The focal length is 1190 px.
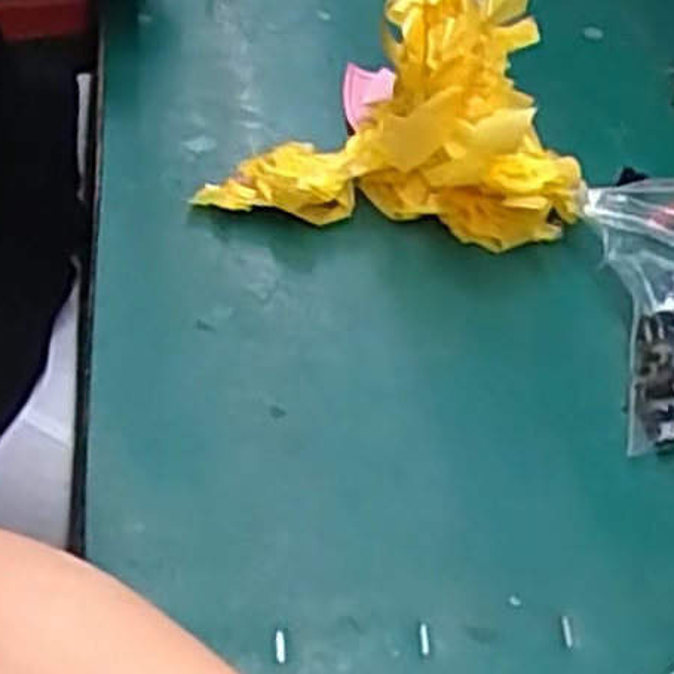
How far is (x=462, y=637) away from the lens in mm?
385

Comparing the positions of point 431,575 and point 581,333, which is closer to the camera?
point 431,575

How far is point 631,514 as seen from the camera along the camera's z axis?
42.2 centimetres

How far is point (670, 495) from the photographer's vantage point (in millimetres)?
429

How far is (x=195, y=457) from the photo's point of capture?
1.419 feet

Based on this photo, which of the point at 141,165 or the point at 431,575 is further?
the point at 141,165

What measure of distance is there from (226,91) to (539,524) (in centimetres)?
29.1

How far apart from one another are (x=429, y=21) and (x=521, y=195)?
8.4 cm

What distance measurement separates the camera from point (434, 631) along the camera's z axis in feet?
1.261

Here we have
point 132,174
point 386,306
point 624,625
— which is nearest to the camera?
point 624,625

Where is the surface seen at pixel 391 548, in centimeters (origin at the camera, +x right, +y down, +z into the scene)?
(1.9, 7.2, 40.8)

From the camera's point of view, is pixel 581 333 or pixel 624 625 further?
pixel 581 333

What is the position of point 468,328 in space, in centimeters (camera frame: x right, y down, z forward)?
(5.4, -0.3, 49.0)

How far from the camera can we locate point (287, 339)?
1.568 ft

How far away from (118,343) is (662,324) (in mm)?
216

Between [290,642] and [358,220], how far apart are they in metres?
0.215

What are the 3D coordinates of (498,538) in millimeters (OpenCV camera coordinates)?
(56, 70, 415)

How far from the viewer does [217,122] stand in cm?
58.2

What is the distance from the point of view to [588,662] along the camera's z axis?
1.244 ft

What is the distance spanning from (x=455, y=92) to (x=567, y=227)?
0.284ft

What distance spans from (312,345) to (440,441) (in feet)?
0.224

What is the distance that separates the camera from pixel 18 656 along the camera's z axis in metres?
0.313

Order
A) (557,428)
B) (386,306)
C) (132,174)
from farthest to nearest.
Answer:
(132,174) → (386,306) → (557,428)
